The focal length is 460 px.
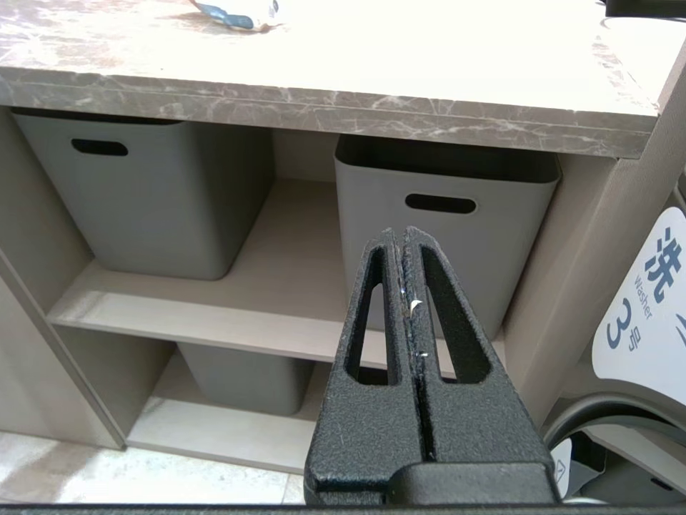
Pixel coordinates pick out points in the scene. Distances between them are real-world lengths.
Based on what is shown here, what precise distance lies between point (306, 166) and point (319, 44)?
1.805 feet

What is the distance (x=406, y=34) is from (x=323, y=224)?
0.474m

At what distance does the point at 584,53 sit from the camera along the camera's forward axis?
0.429 m

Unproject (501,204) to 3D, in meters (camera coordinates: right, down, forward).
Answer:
(0.177, -0.059, 0.508)

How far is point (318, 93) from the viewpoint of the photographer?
1.192 feet

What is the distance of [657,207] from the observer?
36.9cm

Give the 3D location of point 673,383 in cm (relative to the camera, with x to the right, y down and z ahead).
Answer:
(18.6, 7.1, 24.8)

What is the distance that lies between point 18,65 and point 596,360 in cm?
54.2

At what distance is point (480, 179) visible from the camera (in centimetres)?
49.3

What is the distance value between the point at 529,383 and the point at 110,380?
2.566 feet

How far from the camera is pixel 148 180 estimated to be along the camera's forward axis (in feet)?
2.136

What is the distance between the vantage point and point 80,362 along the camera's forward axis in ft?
2.720

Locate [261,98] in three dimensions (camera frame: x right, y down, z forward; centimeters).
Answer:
(-6.6, -12.9, 37.6)

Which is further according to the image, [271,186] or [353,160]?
[271,186]

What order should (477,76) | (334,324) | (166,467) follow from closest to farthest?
1. (477,76)
2. (334,324)
3. (166,467)

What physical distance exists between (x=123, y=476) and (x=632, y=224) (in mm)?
1056

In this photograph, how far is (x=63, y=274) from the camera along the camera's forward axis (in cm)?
76.7

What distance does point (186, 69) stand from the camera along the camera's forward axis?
1.286 ft

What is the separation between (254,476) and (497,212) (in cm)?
78.7

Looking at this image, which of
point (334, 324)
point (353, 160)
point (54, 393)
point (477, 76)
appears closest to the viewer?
point (477, 76)

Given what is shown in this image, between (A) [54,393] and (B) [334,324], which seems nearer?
(B) [334,324]

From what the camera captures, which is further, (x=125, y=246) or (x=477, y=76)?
(x=125, y=246)

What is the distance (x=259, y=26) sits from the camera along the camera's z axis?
0.473 meters
